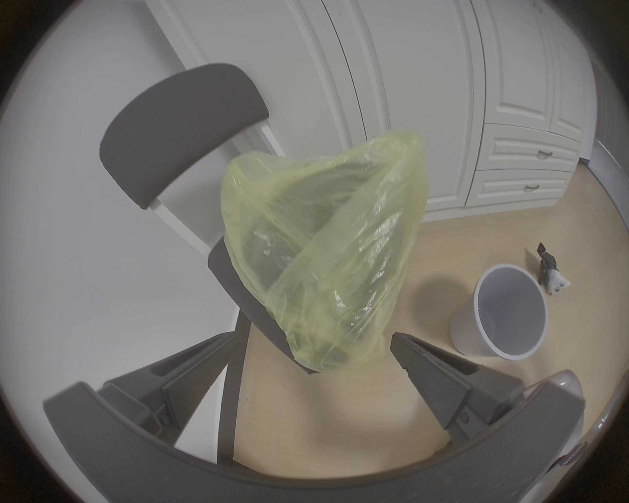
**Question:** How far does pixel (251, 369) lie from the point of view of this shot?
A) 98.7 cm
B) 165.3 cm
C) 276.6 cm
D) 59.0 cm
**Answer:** D

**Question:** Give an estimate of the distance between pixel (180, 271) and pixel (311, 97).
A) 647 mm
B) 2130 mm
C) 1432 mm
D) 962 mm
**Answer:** A

